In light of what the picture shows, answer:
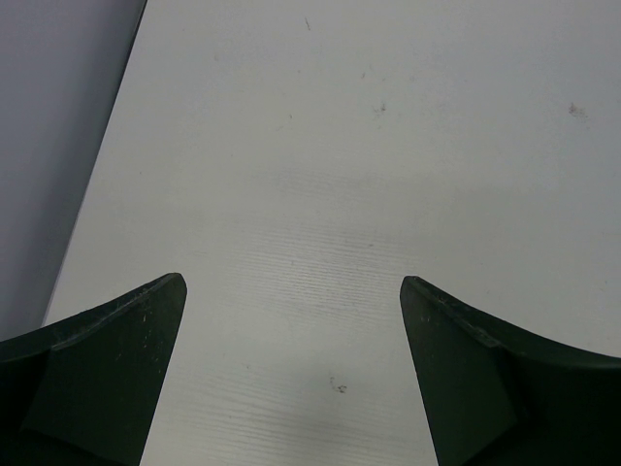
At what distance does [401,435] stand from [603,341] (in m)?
0.192

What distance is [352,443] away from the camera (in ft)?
1.034

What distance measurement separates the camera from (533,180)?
14.17 inches

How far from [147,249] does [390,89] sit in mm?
294

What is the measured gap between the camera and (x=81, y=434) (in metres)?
0.083

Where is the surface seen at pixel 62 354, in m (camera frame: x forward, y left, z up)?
(0.076, 0.049, -0.023)

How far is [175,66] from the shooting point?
415 mm

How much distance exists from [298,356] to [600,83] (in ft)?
1.328

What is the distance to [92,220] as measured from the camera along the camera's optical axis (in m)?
0.377

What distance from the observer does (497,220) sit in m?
0.353

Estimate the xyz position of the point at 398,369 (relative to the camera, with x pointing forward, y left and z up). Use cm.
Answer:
(32.7, -7.9, -11.3)

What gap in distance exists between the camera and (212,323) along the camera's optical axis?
0.345 meters

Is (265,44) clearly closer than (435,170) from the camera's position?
No

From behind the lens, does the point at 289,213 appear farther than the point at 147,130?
No

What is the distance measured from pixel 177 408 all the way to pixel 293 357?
4.37 inches

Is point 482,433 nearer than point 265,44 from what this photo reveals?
Yes

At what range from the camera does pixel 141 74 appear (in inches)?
16.37
